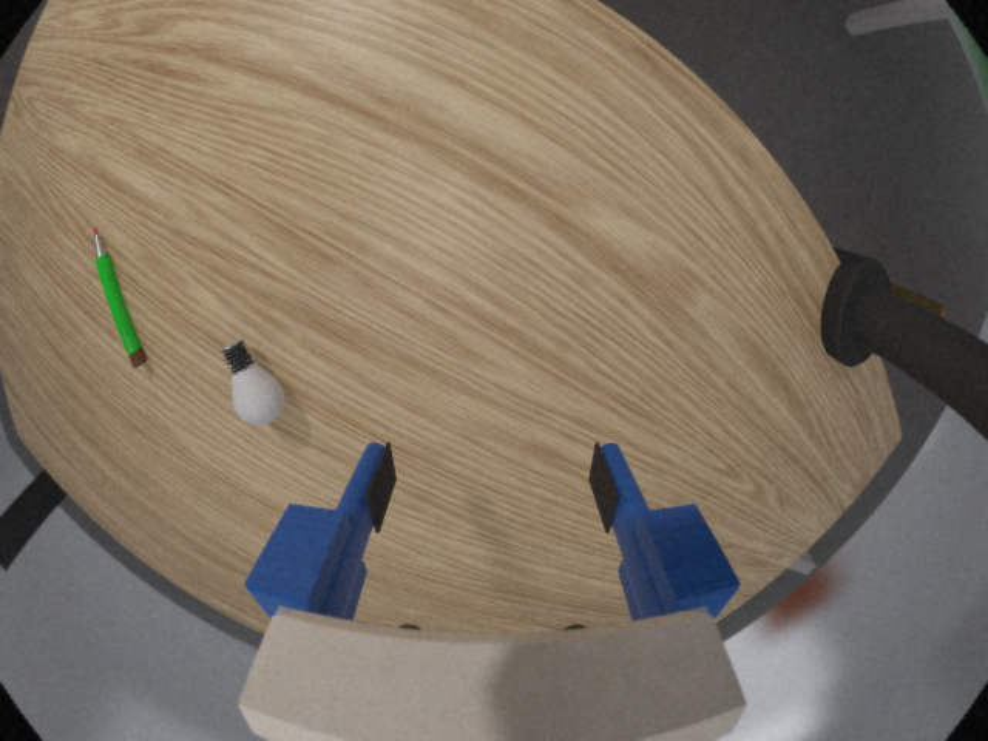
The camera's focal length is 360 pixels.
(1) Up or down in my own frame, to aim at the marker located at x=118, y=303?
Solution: up
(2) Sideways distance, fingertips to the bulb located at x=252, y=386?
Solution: left: 0.136 meters
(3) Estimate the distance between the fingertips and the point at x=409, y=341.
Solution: 0.084 meters
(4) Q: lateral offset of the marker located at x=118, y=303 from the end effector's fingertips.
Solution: left: 0.275 meters
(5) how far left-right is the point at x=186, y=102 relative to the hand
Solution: left: 0.188 meters
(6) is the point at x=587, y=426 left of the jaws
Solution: no
